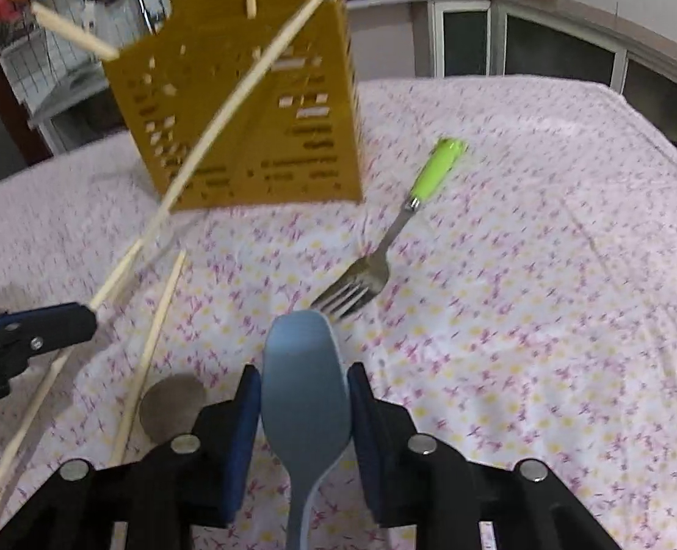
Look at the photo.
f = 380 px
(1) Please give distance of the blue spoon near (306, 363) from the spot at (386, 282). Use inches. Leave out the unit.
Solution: 3.6
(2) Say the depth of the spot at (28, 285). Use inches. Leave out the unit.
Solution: 9.2
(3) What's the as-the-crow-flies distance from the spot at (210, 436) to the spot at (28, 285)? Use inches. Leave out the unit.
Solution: 10.8
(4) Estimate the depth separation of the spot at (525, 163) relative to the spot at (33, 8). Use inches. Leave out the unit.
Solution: 5.3
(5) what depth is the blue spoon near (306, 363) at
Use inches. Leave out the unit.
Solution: 4.6
